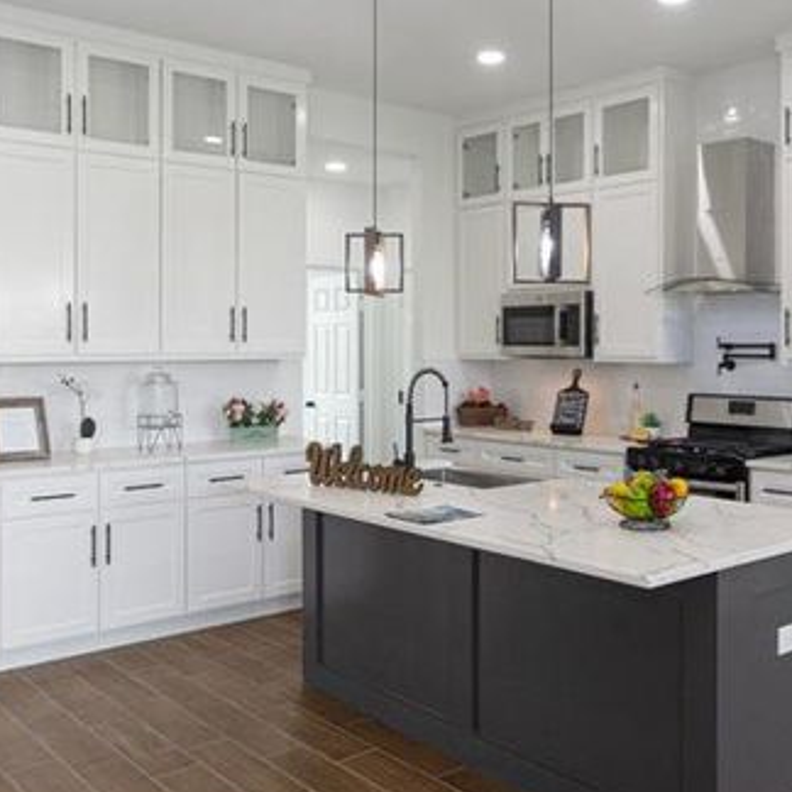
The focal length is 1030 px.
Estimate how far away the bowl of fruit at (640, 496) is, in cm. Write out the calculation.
Opposite edges: (601, 497), (690, 497)
Actual span ≈ 28.0 cm
Span in the image = 690 − 601 = 89 px
Distance = focal length × actual span ÷ span in the image = 1030 × 28.0 ÷ 89 = 324.0 cm
